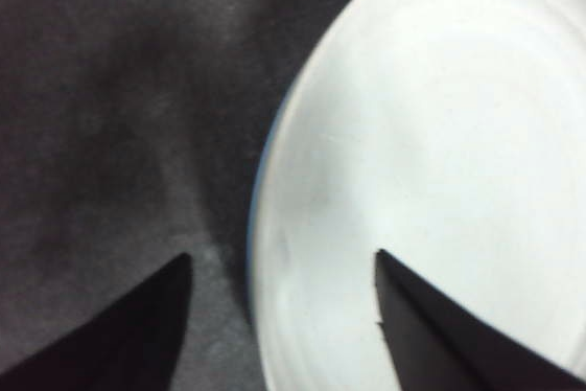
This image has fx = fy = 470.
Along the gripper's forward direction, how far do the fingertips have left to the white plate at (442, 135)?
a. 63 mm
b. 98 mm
a. 63 mm
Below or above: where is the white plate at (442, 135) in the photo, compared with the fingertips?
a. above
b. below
a. above
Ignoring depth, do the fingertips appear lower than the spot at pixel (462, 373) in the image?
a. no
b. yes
a. no
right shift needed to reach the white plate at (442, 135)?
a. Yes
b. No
a. Yes
